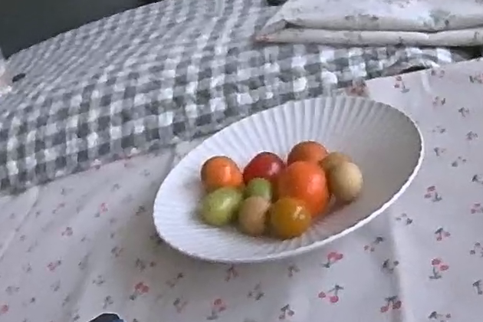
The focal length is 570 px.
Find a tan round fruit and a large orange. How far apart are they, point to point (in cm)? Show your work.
Tan round fruit: at (346, 181), depth ≈ 41.1 cm
Large orange: at (303, 181), depth ≈ 41.1 cm
Offset in the image plane ≈ 3.0 cm
Depth offset = 41.1 - 41.1 = 0.0 cm
Straight-line distance = √(offset in the image plane² + depth offset²) = √(3.0² + 0.0²) = 3.0 cm
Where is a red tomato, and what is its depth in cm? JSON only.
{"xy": [265, 167], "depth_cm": 44.8}
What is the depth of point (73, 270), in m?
0.47
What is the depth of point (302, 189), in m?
0.41
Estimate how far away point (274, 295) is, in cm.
37.3
